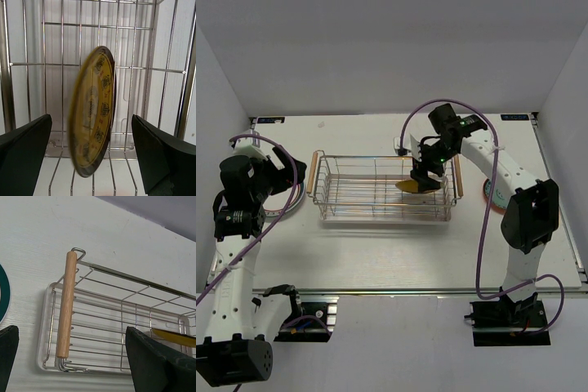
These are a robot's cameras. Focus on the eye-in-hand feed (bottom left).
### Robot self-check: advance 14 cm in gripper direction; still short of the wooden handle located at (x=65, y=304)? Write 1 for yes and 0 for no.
0

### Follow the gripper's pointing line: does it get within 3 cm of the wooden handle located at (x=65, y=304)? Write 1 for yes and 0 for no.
0

